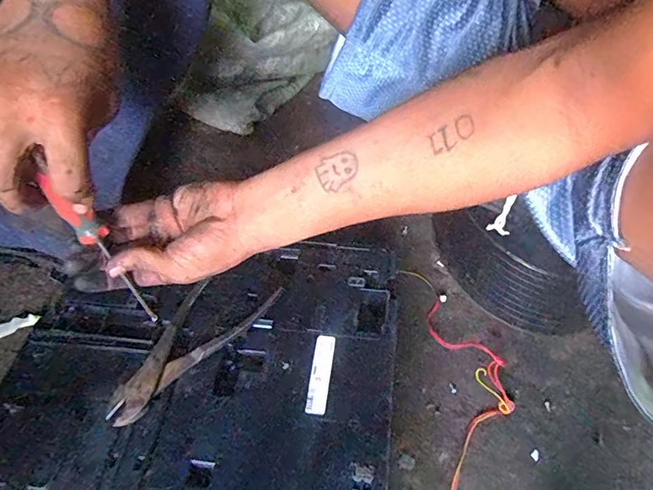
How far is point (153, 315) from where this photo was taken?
0.431m

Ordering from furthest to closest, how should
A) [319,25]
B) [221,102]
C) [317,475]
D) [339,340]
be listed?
[221,102]
[319,25]
[339,340]
[317,475]

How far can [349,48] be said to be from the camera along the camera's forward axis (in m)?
0.411

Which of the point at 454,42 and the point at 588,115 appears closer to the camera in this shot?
the point at 588,115

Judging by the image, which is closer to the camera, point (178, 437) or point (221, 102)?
point (178, 437)

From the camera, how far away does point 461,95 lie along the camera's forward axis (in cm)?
28.2

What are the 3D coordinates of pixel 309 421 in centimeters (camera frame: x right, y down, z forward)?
(-1.3, 13.9, 37.2)

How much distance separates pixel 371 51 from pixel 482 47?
0.299 feet

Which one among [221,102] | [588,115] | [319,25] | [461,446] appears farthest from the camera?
[221,102]

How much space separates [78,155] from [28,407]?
247mm

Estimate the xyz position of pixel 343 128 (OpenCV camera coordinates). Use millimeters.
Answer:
(28, -196, 796)

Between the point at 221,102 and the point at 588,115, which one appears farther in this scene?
the point at 221,102

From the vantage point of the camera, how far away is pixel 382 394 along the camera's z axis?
384mm

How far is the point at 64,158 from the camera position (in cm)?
27.3

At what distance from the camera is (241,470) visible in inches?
14.05

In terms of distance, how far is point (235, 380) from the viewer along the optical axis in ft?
1.302

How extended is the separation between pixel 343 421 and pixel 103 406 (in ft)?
0.649

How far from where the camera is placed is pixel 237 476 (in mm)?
354

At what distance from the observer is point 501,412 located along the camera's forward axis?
1.628ft

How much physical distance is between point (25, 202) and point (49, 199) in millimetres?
16

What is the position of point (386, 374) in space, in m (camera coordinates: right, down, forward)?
(0.050, 0.108, 0.393)

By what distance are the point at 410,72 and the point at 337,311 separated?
22.0 cm

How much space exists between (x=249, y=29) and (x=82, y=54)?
49.1cm
